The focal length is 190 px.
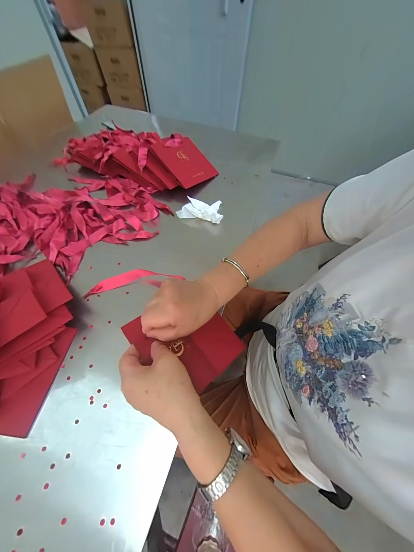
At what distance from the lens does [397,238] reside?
189mm

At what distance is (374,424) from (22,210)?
640 mm

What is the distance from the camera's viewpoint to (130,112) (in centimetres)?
75.7

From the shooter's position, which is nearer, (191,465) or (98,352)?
(191,465)

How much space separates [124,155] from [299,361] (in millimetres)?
585

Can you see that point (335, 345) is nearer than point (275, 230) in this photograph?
Yes

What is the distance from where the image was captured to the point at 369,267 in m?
0.198

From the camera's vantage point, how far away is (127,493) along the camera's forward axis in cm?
22.4

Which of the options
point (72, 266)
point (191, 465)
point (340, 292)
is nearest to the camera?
point (191, 465)

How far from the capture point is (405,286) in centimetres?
17.0

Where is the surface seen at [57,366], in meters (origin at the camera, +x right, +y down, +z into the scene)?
(-0.222, 0.134, 0.283)

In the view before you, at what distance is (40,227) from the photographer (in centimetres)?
39.1

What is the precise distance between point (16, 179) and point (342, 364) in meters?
0.958

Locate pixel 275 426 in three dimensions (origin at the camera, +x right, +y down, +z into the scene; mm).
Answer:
(110, 242, 313)

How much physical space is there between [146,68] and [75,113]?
681mm

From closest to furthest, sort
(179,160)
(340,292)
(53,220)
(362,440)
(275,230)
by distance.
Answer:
(362,440) < (340,292) < (275,230) < (53,220) < (179,160)

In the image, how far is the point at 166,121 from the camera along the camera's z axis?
751mm

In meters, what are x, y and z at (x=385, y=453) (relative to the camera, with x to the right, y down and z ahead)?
(0.136, 0.135, 0.148)

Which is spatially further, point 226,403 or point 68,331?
point 226,403

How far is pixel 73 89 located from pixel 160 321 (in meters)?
1.548

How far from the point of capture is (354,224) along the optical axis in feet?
0.786

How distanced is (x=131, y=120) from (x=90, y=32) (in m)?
1.564

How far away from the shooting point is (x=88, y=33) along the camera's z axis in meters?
1.499
